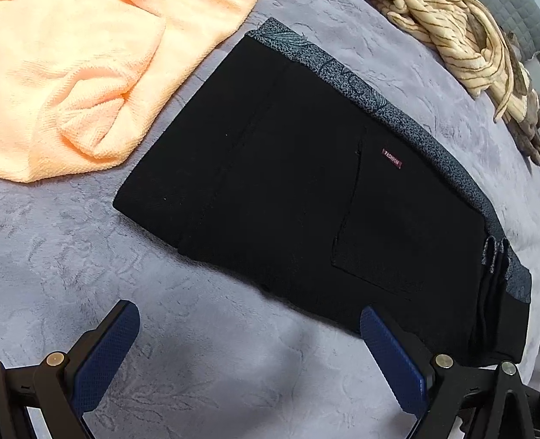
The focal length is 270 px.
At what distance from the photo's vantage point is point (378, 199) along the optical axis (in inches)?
7.08

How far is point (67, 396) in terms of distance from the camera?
0.137 ft

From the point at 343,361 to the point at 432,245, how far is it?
0.120 m

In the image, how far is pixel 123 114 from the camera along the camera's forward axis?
129mm

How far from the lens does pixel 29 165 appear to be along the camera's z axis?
0.098m

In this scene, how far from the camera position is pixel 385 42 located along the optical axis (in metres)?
0.243

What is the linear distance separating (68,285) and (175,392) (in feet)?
0.284

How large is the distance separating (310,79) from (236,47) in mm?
57

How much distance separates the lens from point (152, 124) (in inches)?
5.65

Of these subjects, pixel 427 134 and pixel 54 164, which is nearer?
pixel 54 164

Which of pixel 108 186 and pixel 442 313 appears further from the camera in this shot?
pixel 442 313

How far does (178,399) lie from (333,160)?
0.182 metres

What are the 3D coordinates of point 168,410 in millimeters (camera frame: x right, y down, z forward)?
(-57, 113, 116)

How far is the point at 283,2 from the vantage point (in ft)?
0.649

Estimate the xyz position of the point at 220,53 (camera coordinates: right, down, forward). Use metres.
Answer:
(-0.035, -0.127, 0.168)

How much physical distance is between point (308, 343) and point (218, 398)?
0.219 ft

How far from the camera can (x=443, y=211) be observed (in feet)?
0.682

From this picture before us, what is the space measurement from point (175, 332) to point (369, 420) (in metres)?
0.180

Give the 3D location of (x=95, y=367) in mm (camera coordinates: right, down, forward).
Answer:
(-55, 48, 61)

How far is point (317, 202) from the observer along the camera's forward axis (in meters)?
0.163
